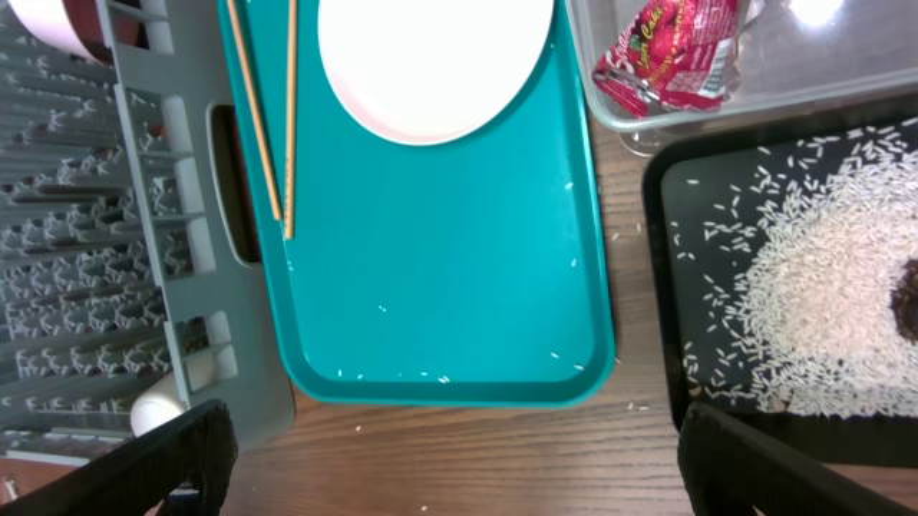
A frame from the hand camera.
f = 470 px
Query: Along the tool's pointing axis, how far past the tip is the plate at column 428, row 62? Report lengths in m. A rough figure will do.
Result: 0.31 meters
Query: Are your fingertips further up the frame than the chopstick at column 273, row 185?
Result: no
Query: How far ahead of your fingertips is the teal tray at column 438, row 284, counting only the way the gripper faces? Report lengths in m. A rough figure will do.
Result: 0.26 meters
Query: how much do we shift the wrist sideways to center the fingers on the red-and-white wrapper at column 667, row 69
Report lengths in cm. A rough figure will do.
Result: right 10 centimeters
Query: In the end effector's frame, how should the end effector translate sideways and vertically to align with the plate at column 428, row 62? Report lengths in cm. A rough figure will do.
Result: left 2 centimeters, up 6 centimeters
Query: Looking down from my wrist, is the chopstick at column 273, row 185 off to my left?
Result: yes
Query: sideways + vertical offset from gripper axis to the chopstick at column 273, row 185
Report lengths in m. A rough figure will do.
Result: left 0.17 meters, down 0.05 meters
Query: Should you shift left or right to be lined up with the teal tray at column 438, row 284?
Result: left
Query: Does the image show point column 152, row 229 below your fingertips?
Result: no
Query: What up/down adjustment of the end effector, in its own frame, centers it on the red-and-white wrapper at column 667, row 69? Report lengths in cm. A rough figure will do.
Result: up 6 centimeters
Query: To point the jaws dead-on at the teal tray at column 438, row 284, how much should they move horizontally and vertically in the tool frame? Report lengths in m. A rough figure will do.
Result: left 0.02 meters, down 0.11 meters
